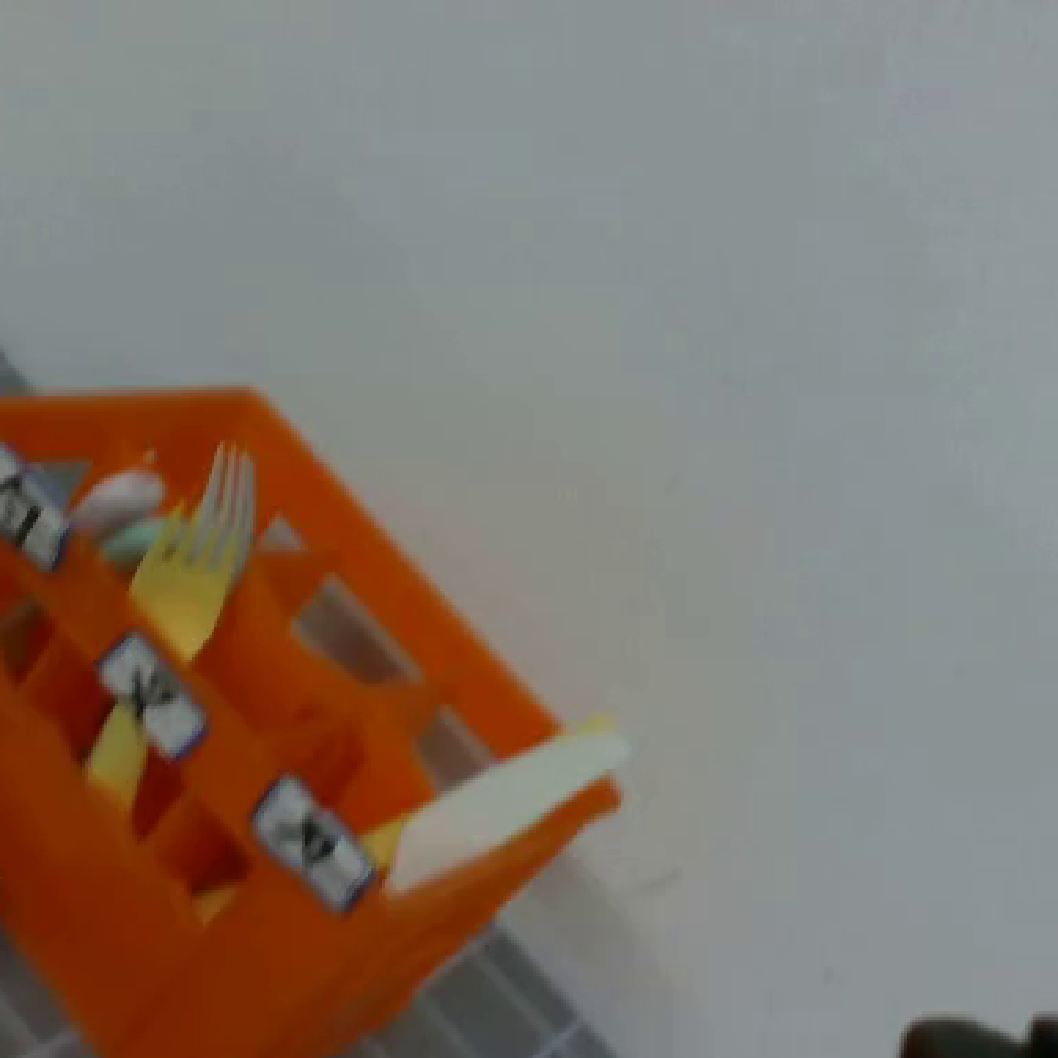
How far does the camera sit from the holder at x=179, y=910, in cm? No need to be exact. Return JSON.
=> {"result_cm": 46}
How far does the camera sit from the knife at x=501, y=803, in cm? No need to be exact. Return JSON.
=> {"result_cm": 45}
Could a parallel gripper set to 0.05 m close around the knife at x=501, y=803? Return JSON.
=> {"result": true}
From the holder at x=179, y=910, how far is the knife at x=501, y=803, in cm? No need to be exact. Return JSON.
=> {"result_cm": 9}
